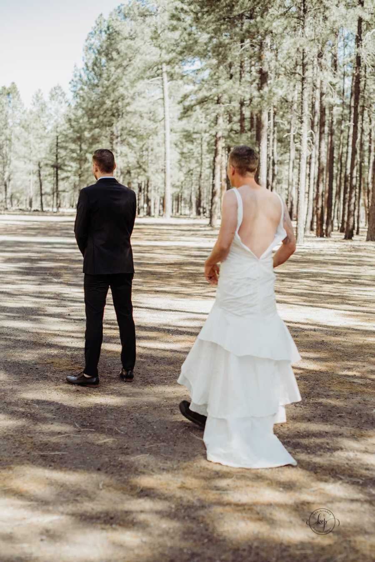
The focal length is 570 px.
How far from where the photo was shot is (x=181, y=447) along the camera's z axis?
4.07 meters

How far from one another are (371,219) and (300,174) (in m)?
5.80

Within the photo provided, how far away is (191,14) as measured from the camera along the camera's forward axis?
21484 mm

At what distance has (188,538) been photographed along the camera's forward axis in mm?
2893

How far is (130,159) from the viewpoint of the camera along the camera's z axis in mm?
48219

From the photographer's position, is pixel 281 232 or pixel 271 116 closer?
pixel 281 232

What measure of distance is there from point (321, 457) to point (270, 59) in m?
19.6

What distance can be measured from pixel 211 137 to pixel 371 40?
60.2 feet

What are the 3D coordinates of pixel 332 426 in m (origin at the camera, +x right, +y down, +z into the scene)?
(1.15, 1.15, 4.51)

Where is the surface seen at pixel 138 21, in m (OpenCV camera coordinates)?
(-3.65, -19.16, 42.12)

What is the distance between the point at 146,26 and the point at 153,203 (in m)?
33.5

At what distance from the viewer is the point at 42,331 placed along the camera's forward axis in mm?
7617

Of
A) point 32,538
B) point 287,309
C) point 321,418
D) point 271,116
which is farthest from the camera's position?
point 271,116

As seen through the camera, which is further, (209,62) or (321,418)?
(209,62)

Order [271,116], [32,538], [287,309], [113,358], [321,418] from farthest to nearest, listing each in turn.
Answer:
[271,116], [287,309], [113,358], [321,418], [32,538]

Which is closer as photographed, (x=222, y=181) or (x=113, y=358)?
(x=113, y=358)

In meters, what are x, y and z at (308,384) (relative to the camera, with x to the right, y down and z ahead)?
(1.19, 1.02, 5.62)

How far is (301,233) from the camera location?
22312 millimetres

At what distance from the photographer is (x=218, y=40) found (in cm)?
2150

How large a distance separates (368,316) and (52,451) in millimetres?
6472

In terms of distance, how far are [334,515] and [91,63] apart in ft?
166

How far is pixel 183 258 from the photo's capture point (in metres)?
17.6

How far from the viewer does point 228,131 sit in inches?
1163
